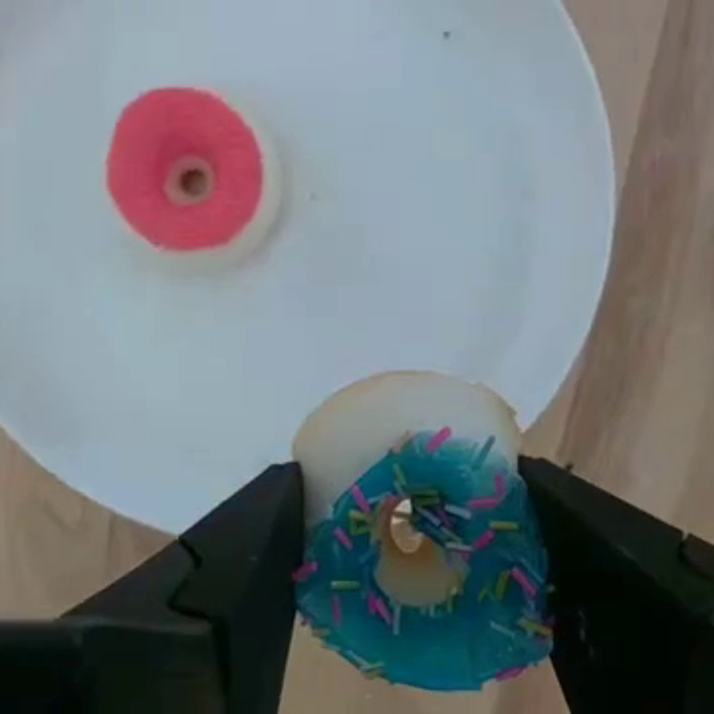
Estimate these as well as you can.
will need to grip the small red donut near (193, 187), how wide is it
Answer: Looks like 4.4 centimetres.
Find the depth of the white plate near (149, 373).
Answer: I'd say 18.5 centimetres.
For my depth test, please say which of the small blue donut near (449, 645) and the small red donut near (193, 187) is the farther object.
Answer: I think the small red donut.
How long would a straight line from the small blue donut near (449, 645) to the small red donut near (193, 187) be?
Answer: Around 14.0 centimetres, point to point.
